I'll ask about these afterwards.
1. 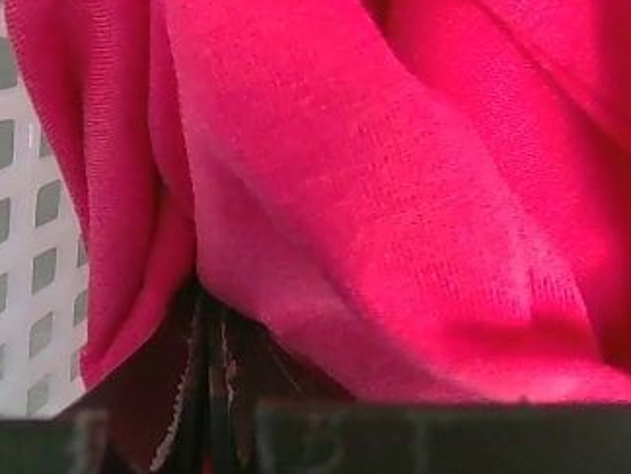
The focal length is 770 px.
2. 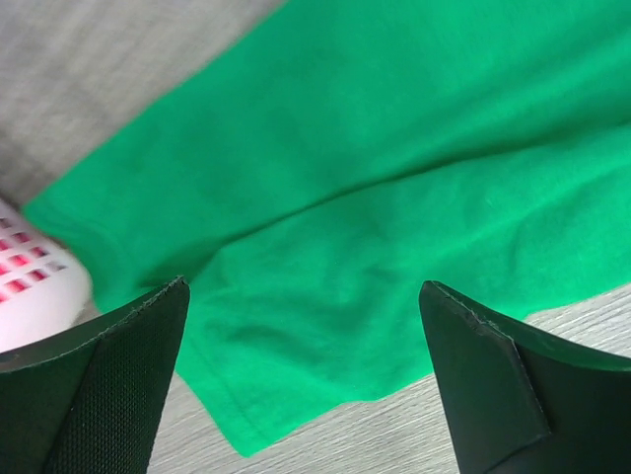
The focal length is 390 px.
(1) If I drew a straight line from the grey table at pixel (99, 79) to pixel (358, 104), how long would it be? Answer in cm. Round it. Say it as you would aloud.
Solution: twelve centimetres
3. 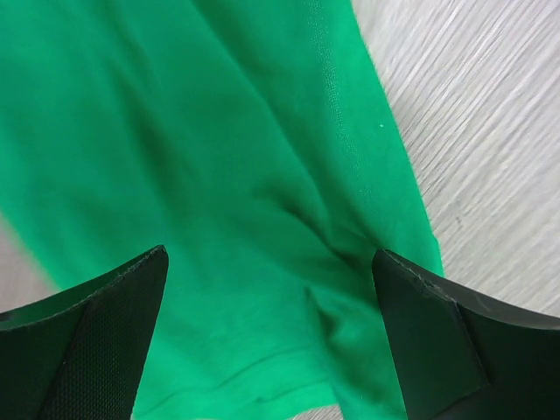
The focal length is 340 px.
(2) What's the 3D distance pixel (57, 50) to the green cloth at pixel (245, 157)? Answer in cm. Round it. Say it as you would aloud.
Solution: eight centimetres
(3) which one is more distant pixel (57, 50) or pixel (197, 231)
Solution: pixel (197, 231)
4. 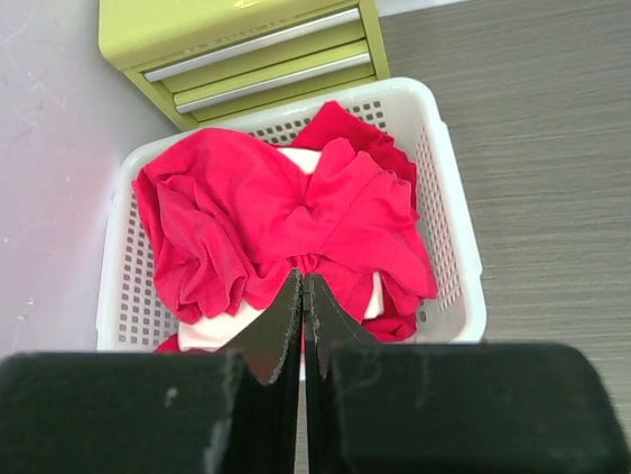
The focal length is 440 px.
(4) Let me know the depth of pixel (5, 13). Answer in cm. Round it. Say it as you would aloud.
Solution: thirty-six centimetres
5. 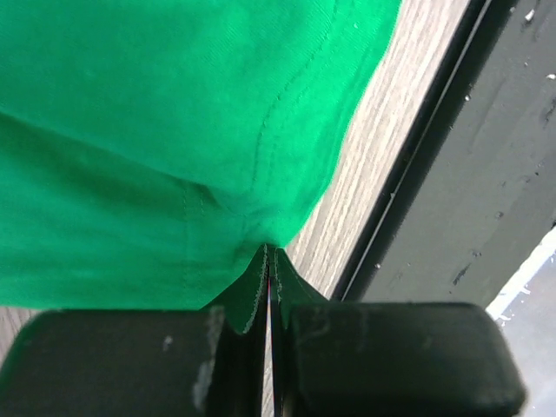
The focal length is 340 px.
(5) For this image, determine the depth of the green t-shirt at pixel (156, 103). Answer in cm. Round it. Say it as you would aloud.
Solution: ten centimetres
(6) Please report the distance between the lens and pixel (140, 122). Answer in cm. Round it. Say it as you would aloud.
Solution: ten centimetres
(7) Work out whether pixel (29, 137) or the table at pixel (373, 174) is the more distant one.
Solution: the table at pixel (373, 174)
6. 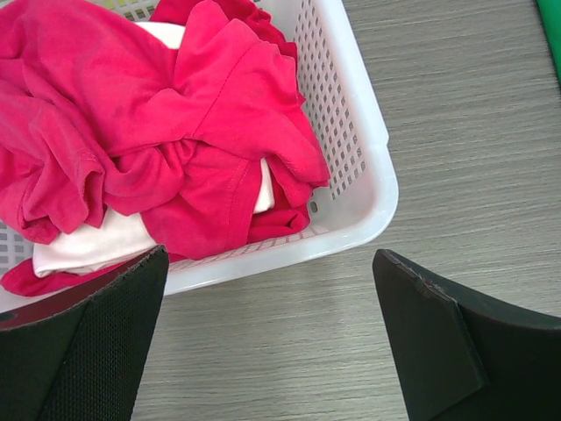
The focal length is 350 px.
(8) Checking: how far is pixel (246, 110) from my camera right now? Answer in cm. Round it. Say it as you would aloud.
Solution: twenty-five centimetres
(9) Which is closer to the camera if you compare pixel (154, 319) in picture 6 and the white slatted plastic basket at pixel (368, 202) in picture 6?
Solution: pixel (154, 319) in picture 6
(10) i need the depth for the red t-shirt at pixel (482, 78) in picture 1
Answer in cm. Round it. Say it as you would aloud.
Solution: twelve centimetres
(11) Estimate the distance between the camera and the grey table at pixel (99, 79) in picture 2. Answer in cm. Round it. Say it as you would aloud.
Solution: seventeen centimetres
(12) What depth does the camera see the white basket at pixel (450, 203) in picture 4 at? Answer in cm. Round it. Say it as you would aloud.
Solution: thirty-six centimetres
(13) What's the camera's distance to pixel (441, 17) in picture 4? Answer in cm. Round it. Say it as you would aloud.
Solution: fifty-six centimetres
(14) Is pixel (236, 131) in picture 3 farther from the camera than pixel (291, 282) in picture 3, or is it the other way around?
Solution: pixel (291, 282) in picture 3
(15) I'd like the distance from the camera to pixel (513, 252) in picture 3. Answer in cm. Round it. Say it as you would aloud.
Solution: seventeen centimetres
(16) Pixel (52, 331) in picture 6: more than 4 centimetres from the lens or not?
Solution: yes
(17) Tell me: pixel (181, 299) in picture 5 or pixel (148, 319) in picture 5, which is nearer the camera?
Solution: pixel (148, 319) in picture 5
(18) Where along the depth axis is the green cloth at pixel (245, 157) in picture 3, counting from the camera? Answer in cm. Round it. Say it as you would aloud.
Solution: fourteen centimetres
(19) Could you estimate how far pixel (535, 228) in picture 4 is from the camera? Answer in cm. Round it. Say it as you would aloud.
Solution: forty-four centimetres
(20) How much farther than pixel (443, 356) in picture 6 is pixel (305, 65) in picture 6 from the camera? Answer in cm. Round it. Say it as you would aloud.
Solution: twenty-two centimetres
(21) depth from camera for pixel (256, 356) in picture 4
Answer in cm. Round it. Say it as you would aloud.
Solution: eight centimetres
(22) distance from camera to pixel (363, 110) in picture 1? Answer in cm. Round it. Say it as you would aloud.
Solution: eleven centimetres
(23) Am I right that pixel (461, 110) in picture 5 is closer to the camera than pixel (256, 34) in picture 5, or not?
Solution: no
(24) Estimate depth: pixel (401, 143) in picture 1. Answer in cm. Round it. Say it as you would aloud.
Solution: eleven centimetres
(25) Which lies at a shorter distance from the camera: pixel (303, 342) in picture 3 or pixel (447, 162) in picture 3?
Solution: pixel (447, 162) in picture 3
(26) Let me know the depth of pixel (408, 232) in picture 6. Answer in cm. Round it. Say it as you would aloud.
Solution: thirty-two centimetres
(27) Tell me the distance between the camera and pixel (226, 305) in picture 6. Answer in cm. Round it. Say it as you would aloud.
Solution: thirty-two centimetres
